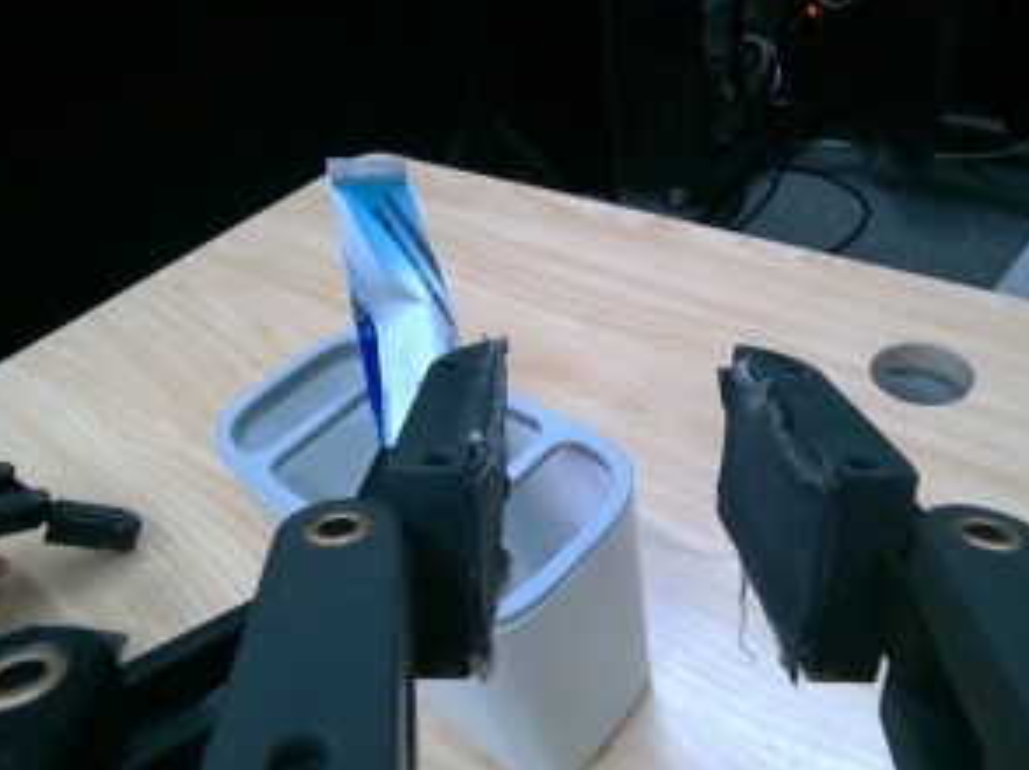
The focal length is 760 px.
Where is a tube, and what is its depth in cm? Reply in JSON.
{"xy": [393, 292], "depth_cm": 23.7}
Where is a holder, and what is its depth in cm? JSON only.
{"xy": [558, 659], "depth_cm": 21.9}
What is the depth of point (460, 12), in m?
1.391
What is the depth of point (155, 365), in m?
0.511
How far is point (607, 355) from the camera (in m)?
0.445
